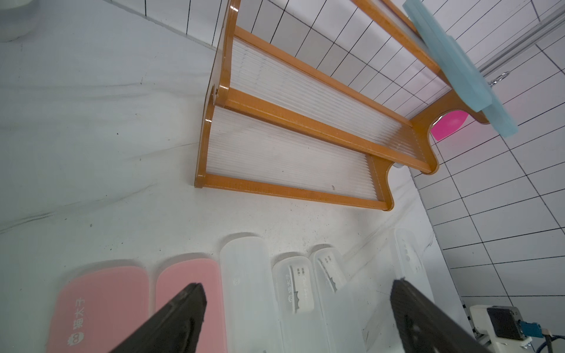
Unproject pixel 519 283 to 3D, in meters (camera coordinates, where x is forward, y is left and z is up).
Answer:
(0.539, -0.626, -0.272)

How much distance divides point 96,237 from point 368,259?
48.6 cm

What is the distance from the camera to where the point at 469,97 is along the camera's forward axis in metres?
0.257

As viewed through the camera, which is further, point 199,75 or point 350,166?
point 350,166

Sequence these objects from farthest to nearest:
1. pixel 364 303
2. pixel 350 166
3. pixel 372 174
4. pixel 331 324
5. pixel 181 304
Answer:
pixel 372 174
pixel 350 166
pixel 364 303
pixel 331 324
pixel 181 304

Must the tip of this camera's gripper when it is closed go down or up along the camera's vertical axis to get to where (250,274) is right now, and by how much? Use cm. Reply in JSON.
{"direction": "down", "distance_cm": 9.0}

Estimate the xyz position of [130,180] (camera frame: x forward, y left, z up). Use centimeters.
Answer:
(27.6, 22.5, -0.4)

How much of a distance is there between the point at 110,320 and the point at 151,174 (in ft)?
0.554

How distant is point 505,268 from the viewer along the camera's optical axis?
0.562m

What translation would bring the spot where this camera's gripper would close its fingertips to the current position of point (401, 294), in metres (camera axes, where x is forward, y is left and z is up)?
(-0.012, -0.046, 0.005)

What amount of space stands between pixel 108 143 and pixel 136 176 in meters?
0.059

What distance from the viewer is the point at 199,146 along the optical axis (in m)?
0.331

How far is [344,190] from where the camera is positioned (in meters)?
0.502

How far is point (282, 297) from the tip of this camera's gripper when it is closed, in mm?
264

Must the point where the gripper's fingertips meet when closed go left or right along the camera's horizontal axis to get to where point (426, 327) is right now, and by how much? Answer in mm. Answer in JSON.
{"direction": "right", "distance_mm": 46}

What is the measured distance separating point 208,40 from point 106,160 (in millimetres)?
359

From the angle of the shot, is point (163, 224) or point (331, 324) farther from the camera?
point (331, 324)

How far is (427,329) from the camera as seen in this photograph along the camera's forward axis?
6.7cm

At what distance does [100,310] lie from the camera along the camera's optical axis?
0.207m

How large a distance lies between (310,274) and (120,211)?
306 millimetres

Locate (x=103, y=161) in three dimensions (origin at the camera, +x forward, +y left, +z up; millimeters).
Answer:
(268, 255, 19)

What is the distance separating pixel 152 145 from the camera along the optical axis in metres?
0.309

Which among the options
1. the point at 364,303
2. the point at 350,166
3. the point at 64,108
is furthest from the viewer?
the point at 350,166

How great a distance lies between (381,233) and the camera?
20.72 inches

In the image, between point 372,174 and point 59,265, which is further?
point 372,174

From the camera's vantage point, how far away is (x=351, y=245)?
0.452m

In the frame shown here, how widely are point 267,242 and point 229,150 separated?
0.568 ft
